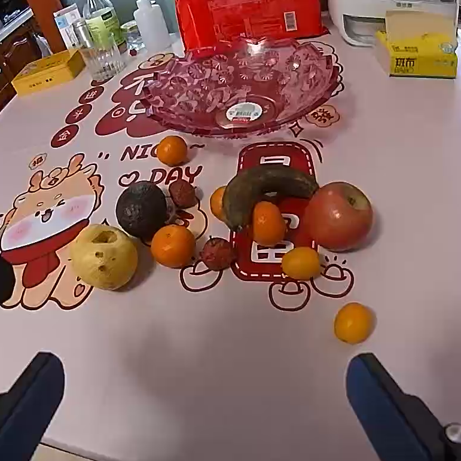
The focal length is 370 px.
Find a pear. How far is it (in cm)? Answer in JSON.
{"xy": [105, 256], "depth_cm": 34.4}
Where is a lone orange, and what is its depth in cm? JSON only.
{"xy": [352, 321], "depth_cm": 28.4}
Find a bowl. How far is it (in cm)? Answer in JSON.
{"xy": [245, 85], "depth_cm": 55.1}
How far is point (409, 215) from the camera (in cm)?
35.8
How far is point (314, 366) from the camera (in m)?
0.29
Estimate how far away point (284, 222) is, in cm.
35.2
